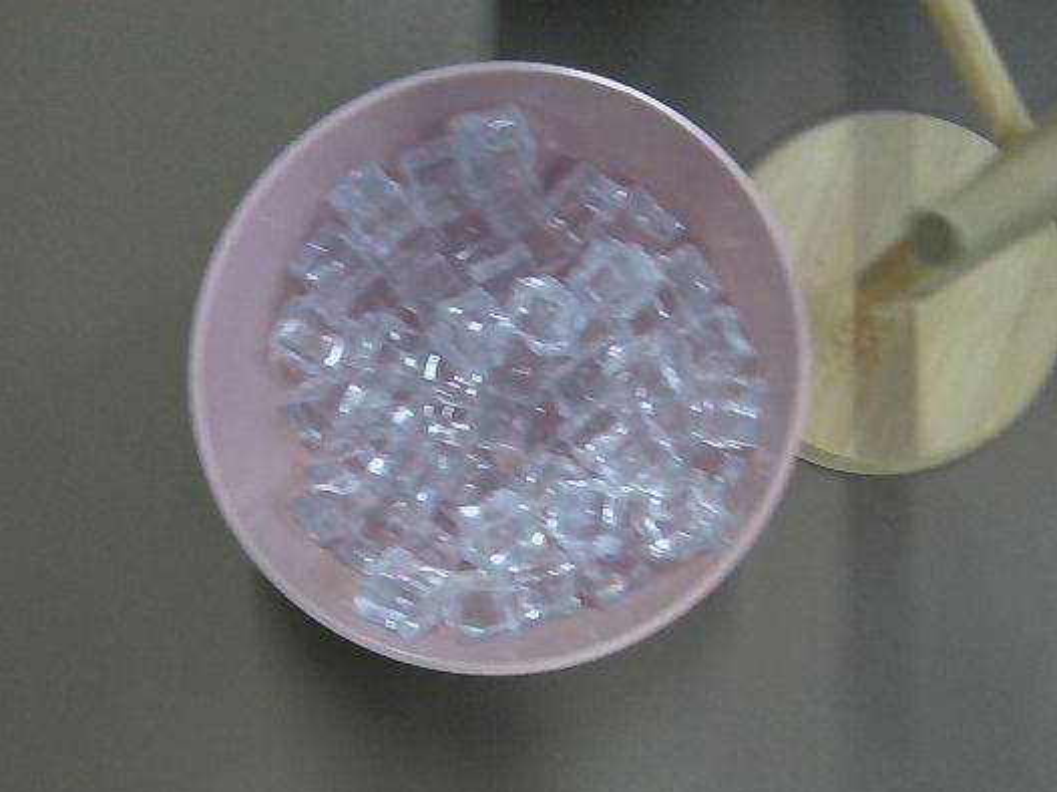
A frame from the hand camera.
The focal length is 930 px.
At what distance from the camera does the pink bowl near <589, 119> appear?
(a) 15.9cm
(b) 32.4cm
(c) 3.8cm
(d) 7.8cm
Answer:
b
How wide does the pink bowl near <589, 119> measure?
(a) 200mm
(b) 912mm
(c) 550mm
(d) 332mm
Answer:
a
